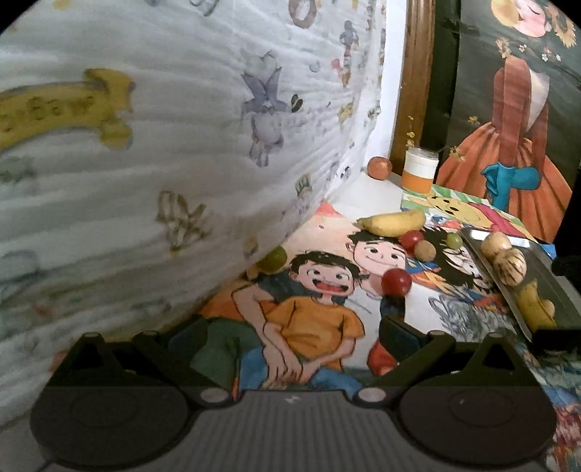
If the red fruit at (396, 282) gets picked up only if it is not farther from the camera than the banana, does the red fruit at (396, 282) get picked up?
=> yes
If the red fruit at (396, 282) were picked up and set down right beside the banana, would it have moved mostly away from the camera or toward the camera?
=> away from the camera
